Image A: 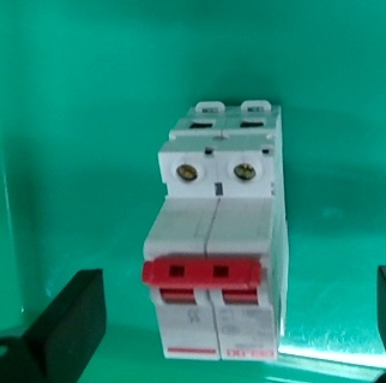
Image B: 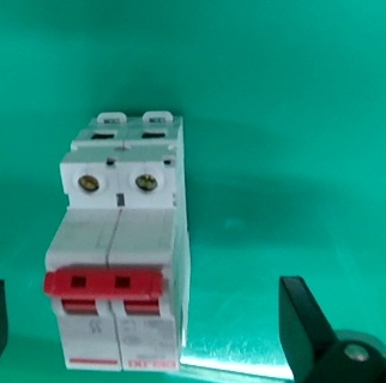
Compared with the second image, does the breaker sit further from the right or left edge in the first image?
Left.
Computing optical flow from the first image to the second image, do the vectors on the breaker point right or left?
Left.
